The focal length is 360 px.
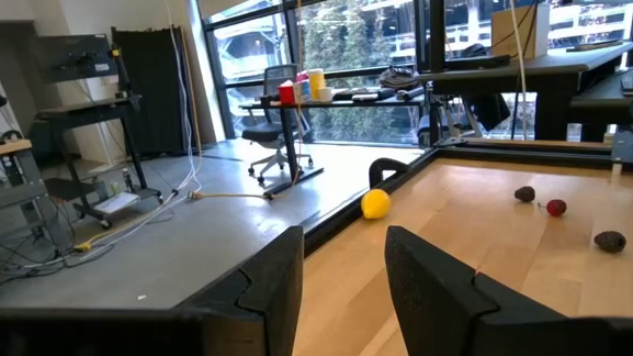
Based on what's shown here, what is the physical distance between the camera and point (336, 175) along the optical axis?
2.919 metres

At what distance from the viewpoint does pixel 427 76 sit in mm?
1074

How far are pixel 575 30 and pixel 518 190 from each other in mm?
2893

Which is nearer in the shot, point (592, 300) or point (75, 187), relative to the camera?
point (592, 300)

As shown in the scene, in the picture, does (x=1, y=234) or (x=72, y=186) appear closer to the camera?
(x=1, y=234)

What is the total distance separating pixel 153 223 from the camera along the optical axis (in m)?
2.430

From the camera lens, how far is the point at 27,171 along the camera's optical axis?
219.2 centimetres

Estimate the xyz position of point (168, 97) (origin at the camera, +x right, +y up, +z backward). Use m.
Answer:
(-1.598, 0.870, -3.820)

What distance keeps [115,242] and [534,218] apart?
2373 millimetres

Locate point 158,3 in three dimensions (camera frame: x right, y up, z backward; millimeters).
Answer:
(-1795, 1977, -4014)

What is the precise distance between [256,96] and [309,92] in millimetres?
2036

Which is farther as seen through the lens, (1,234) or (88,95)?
(88,95)

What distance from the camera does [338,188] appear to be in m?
2.624

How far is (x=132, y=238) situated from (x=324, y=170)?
154.1cm

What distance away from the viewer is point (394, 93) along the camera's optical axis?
6.345 ft

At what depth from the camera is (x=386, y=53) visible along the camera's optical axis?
3.338m

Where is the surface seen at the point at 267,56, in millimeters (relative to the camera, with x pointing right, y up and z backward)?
(-545, 1338, -3926)

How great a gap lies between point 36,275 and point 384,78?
2300 mm

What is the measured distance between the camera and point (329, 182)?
2.771 metres

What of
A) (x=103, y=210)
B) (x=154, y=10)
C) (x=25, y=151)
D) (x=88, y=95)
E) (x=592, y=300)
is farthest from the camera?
(x=154, y=10)

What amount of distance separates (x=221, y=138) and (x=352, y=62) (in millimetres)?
1868

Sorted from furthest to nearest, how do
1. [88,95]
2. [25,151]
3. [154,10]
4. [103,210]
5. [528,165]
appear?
[154,10] > [88,95] > [103,210] > [25,151] > [528,165]

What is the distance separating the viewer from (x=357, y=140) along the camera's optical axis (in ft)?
12.006
